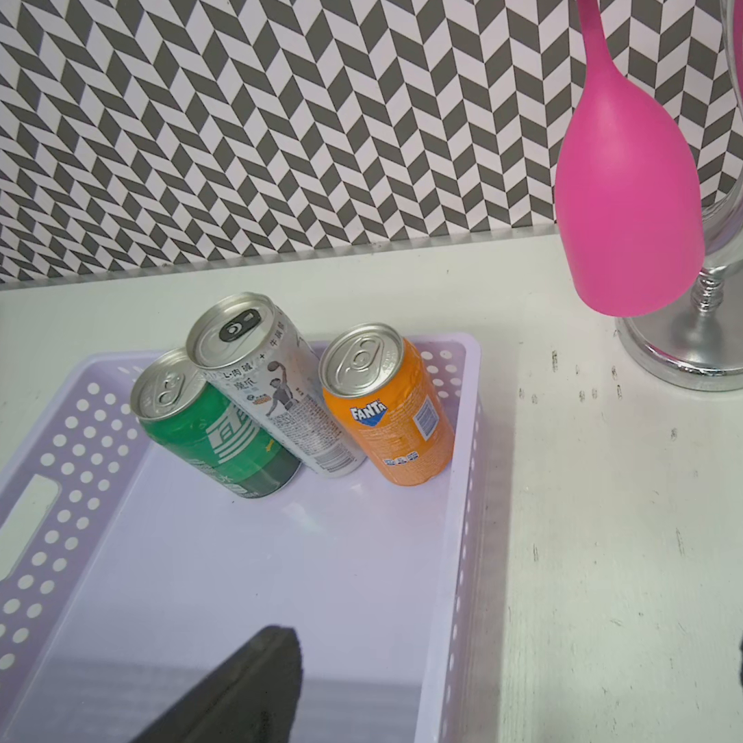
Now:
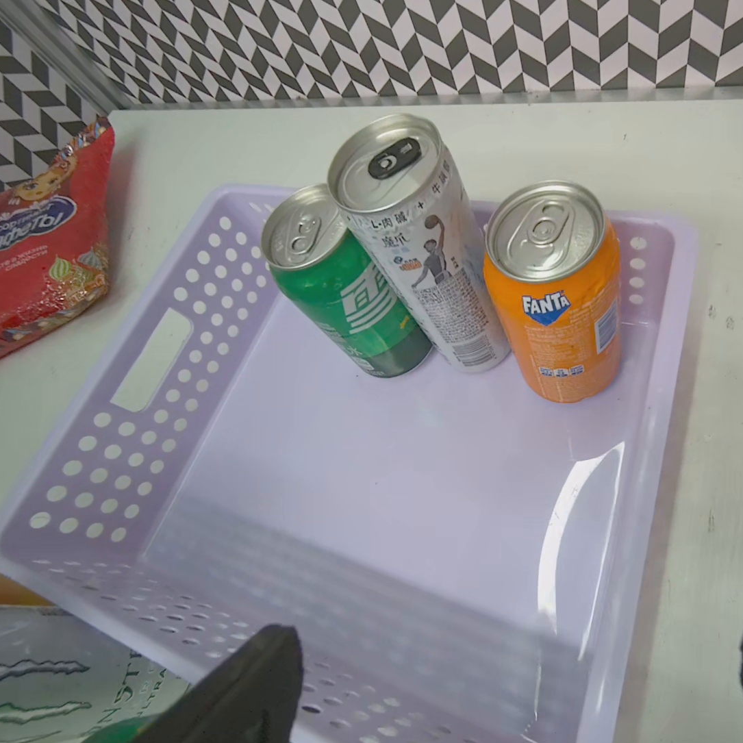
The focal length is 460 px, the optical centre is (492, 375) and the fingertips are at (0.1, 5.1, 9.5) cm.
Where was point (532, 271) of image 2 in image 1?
[355, 389]
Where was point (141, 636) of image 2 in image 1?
out of view
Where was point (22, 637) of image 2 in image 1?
out of view
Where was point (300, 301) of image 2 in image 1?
[170, 444]
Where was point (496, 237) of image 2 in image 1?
[327, 369]
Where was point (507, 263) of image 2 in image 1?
[337, 387]
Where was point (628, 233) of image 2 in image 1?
[436, 348]
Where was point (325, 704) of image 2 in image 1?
out of view
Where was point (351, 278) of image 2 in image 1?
[214, 417]
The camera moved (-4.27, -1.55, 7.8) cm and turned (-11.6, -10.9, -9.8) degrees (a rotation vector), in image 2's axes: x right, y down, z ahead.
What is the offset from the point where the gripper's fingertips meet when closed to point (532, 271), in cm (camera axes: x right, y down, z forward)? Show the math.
Same point in image 1: (355, 389)
Lens distortion: small
Without the rotation = (355, 389) rotated by (11.6, 10.9, 9.8) degrees = (452, 281)
Parallax in x = 452 - 532 = -80 px
Pixels from centre = 452 - 492 = -40 px
Depth = (focal length * move right - pixels from centre * move ahead) / parallax = (460 * (-4.27) - (-40) * 7.8) / (-80) = (-1964.2 - (-312)) / (-80) = -1652.2 / (-80) = 20.7 cm
Right of the camera: about 1.8 cm
Down from the camera: about -4.3 cm
Offset = (right, down, depth) - fingertips = (1.8, -4.3, 20.7) - (0.1, 5.1, 9.5) = (1.7, -9.4, 11.2) cm
Would the fingertips close on that exact spot? no
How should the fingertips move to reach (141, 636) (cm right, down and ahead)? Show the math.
Same point in image 1: out of view, so can't triangulate
Estimated depth: about 20.8 cm
Right of the camera: about -16.1 cm
Down from the camera: about 11.1 cm
Offset = (right, down, depth) - fingertips = (-16.1, 11.1, 20.8) - (0.1, 5.1, 9.5) = (-16.2, 6.0, 11.3) cm
Would the fingertips close on that exact spot? no
